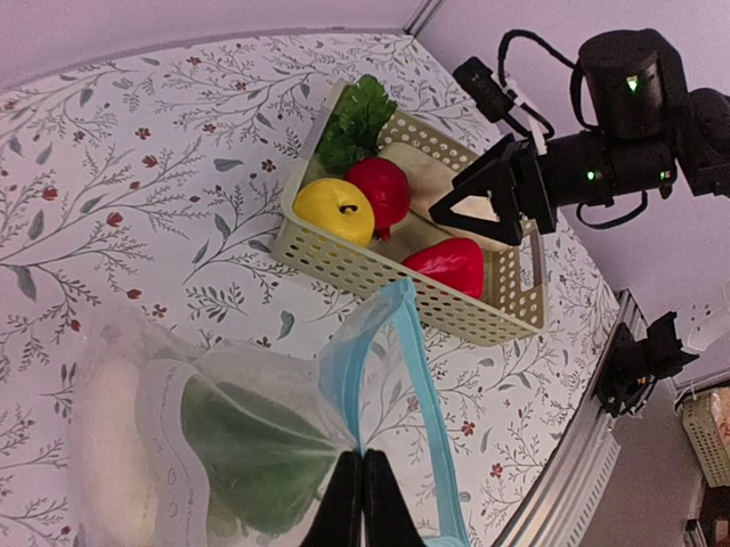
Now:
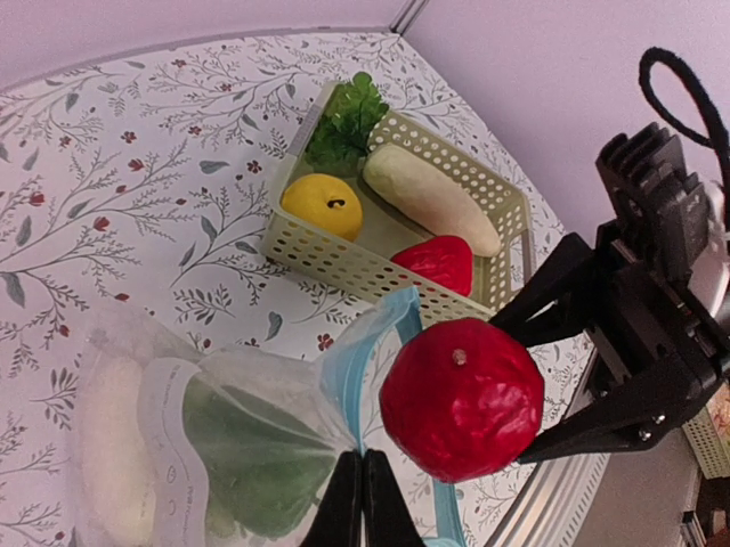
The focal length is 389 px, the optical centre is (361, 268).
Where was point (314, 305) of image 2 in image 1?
[326, 305]
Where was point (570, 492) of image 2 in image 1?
[576, 497]
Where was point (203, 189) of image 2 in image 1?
[217, 187]
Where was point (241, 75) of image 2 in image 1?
[255, 74]
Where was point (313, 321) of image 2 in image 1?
[325, 321]
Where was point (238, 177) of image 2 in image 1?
[253, 175]
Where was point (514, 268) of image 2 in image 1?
[525, 272]
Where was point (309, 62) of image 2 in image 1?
[324, 62]
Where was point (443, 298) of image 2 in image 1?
[455, 301]
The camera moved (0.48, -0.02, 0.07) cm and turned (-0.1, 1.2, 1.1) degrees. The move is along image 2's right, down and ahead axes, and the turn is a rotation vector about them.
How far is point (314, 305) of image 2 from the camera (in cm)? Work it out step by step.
In image 1: (326, 305)
Lens distortion: small
Corrected for the turn = (326, 305) rotated by (0.1, -1.2, -1.1) degrees = (318, 305)
Shift in x = 318 - 314 = 4 px, too small to triangulate
Estimated depth ≈ 36.2 cm
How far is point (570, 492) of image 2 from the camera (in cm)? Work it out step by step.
In image 1: (576, 497)
Lens distortion: too large to triangulate
Estimated depth ≈ 40.2 cm
